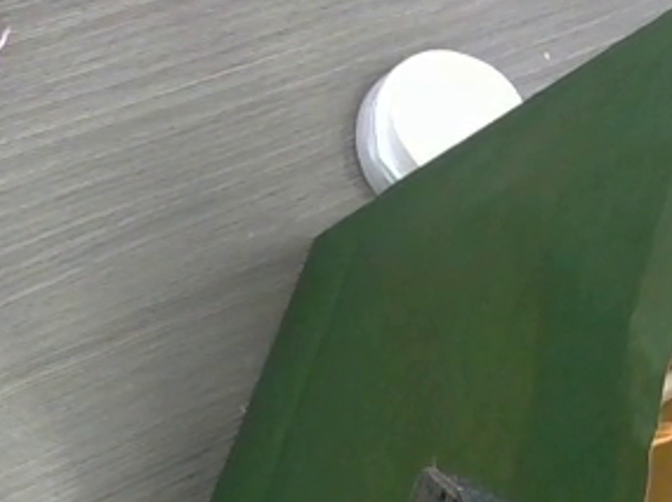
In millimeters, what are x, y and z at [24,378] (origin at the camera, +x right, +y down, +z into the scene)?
(-135, 55, 387)

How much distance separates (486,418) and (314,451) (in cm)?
10.7

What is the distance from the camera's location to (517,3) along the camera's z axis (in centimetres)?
57.1

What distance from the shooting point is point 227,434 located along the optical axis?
42.2 centimetres

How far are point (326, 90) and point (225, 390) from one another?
0.168 m

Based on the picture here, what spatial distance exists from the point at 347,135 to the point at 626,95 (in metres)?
0.253

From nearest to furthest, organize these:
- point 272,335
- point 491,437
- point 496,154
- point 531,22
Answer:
point 491,437 → point 496,154 → point 272,335 → point 531,22

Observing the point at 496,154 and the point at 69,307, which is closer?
the point at 496,154

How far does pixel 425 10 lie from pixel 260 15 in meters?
0.099

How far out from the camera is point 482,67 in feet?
1.681

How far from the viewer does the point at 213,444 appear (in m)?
0.418

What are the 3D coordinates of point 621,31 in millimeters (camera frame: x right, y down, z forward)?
(164, -127, 601)

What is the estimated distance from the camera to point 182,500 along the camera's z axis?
0.404 m

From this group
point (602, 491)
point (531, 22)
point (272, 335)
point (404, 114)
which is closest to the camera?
point (602, 491)

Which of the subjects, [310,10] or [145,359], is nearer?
[145,359]

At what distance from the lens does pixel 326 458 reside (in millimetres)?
315

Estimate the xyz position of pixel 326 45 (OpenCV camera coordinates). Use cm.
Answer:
(-0.7, -10.5, 50.4)

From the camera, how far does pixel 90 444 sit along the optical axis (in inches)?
15.44

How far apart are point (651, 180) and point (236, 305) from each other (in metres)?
0.254

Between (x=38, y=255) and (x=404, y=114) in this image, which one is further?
(x=404, y=114)

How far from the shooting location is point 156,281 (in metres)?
0.427

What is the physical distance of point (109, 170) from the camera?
0.431m

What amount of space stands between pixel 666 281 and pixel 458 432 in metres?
0.068
